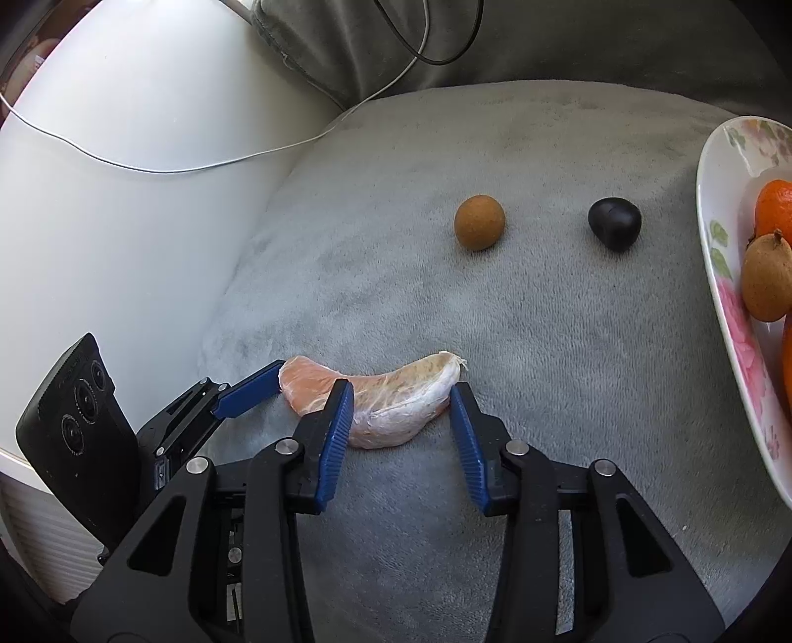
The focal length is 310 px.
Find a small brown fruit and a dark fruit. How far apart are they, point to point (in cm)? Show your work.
Small brown fruit: at (479, 222), depth ≈ 13.3 cm
Dark fruit: at (614, 219), depth ≈ 9.5 cm
Offset across the image ≈ 4.9 cm
Depth offset = 13.3 − 9.5 = 3.8 cm
Distance = √(offset across the image² + depth offset²) = √(4.9² + 3.8²) = 6.2 cm
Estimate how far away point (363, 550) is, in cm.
11.2
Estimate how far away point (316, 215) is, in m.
0.242
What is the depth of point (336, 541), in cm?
12.1
